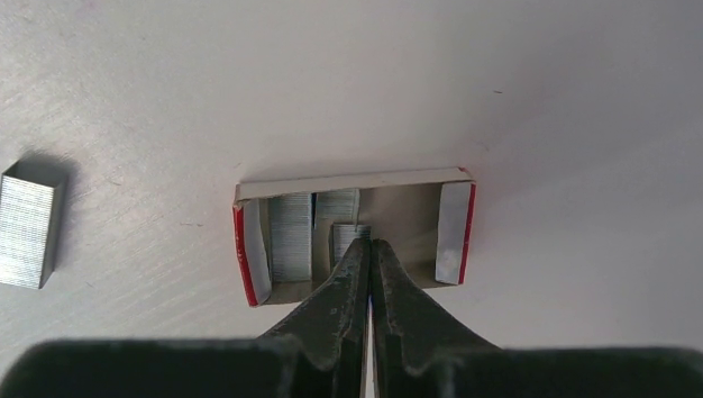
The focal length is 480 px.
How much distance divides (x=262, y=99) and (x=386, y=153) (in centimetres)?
3.8

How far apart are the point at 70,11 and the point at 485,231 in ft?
0.422

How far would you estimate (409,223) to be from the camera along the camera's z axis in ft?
0.483

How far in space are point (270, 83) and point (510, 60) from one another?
0.213 ft

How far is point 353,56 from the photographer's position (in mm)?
124

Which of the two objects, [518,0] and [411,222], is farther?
[411,222]

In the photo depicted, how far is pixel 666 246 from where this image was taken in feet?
0.558

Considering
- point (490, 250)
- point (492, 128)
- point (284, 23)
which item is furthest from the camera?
point (490, 250)

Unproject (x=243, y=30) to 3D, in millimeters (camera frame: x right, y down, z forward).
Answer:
(-26, -41, 118)

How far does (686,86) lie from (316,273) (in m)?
0.127

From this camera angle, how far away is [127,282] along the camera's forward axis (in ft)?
0.490

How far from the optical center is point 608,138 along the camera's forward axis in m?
0.145

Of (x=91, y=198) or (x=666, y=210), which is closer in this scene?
(x=91, y=198)

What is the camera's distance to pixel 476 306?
17.2 centimetres

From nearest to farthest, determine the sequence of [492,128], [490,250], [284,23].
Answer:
1. [284,23]
2. [492,128]
3. [490,250]

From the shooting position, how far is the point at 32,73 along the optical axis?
117 mm

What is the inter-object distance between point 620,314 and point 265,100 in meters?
0.157

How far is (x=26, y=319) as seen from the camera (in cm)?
15.2

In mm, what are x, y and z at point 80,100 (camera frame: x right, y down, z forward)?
(-67, -24, 122)

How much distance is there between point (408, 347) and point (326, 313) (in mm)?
22

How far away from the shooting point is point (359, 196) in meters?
0.141

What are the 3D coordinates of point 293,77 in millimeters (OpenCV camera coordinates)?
(-15, -31, 125)

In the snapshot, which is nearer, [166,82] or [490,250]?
[166,82]
